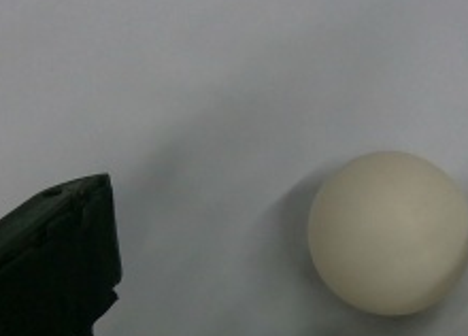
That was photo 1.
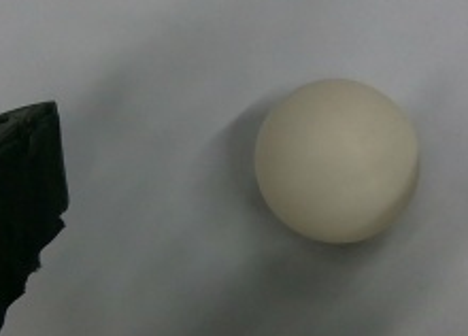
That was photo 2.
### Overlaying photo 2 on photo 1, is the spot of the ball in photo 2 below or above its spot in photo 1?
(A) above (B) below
(A)

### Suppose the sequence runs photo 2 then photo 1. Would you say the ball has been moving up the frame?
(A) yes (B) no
(B)

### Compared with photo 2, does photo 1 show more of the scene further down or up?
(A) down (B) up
(B)

